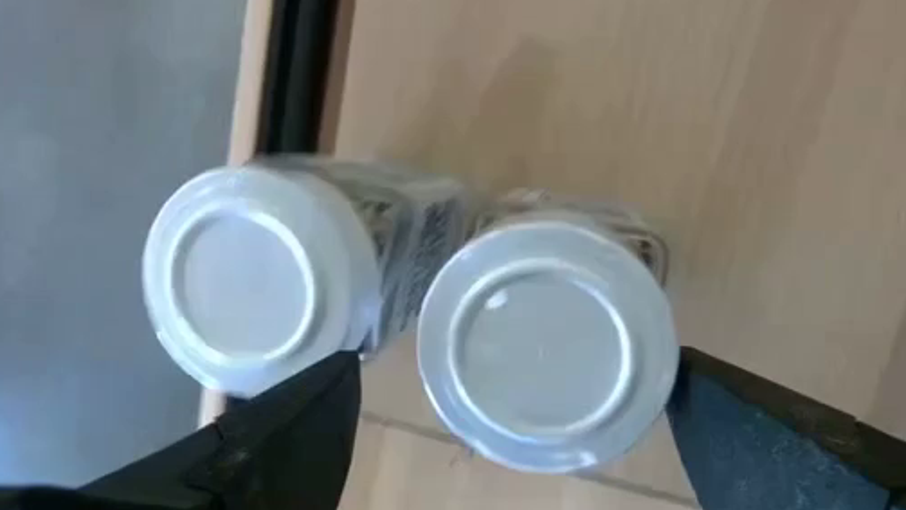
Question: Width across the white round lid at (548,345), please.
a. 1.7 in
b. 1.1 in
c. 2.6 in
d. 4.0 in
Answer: a

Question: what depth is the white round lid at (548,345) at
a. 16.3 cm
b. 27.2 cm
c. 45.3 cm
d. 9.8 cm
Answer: d

